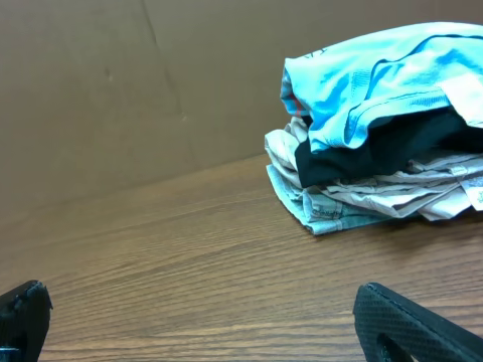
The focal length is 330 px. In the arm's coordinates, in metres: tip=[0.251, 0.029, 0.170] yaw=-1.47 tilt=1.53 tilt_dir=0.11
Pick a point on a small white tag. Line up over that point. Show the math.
Small white tag: at (464, 89)
Going straight down, the gripper lands: below the picture
Error right in the picture ≈ 0.222 m
Error up in the picture ≈ 0.221 m
Picture right, in the arm's axes = (cos(yaw), sin(yaw)) = (cos(-1.47), sin(-1.47)) = (0.101, -0.995)
Picture up, in the arm's axes = (-sin(yaw), cos(yaw)) = (0.995, 0.101)
Move = error right * picture right + error up * picture up = 0.222 * (0.101, -0.995) + 0.221 * (0.995, 0.101) = (0.242, -0.199) m
Goal = tip + move = (0.251, 0.029) + (0.242, -0.199) = (0.493, -0.170) m
Distance to move = sqrt(0.242^2 + (-0.199)^2) = 0.313 m
Lined up before the move (within 0.02 m)? 0.313 >= 0.02, so no
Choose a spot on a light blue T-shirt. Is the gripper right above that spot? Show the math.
Light blue T-shirt: at (366, 80)
Going straight down, the gripper lands: below the picture
Error right in the picture ≈ 0.157 m
Error up in the picture ≈ 0.259 m
Picture right, in the arm's axes = (cos(yaw), sin(yaw)) = (cos(-1.47), sin(-1.47)) = (0.101, -0.995)
Picture up, in the arm's axes = (-sin(yaw), cos(yaw)) = (0.995, 0.101)
Move = error right * picture right + error up * picture up = 0.157 * (0.101, -0.995) + 0.259 * (0.995, 0.101) = (0.274, -0.130) m
Goal = tip + move = (0.251, 0.029) + (0.274, -0.130) = (0.525, -0.101) m
Distance to move = sqrt(0.274^2 + (-0.130)^2) = 0.303 m
Lined up (within 0.02 m)? 0.303 >= 0.02, so no
